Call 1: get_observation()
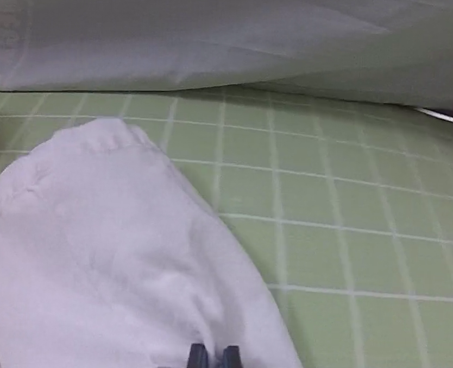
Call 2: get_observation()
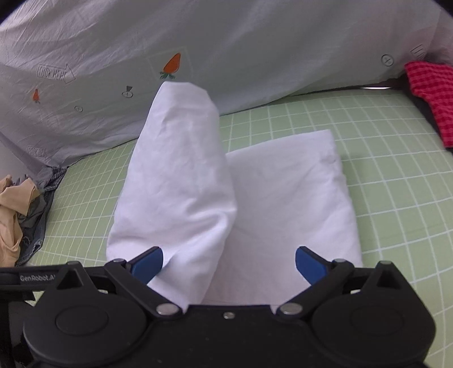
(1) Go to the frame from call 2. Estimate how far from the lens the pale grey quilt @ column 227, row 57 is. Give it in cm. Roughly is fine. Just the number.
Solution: 33
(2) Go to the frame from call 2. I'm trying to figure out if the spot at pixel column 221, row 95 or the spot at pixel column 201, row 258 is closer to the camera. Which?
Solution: spot at pixel column 201, row 258
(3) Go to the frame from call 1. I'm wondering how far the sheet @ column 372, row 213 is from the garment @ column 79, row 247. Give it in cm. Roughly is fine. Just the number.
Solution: 17
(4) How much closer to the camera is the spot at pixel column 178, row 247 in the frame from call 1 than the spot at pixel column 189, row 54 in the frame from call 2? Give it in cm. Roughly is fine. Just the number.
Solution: 17
